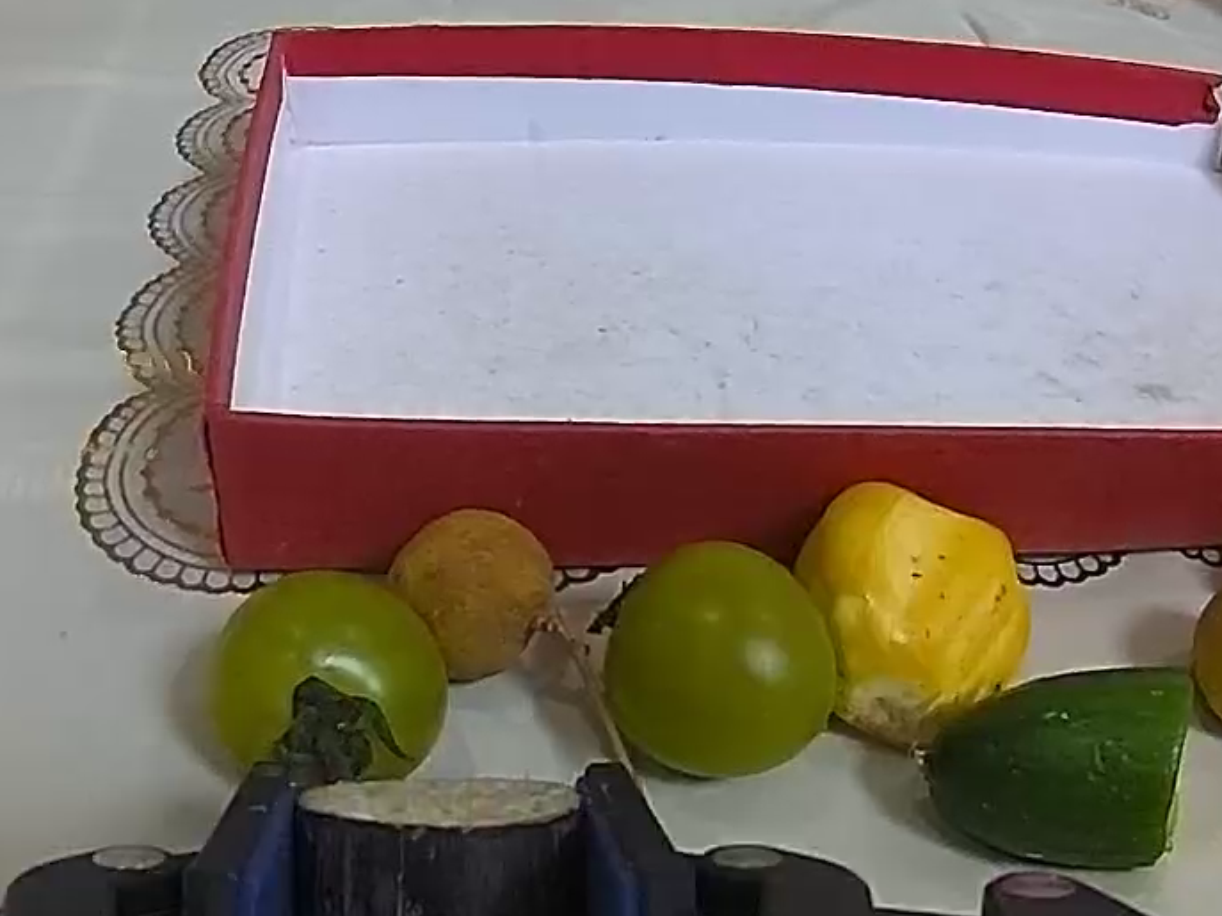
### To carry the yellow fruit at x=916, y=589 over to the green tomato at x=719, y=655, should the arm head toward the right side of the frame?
No.

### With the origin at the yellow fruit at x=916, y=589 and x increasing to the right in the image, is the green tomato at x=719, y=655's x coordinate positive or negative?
Negative.

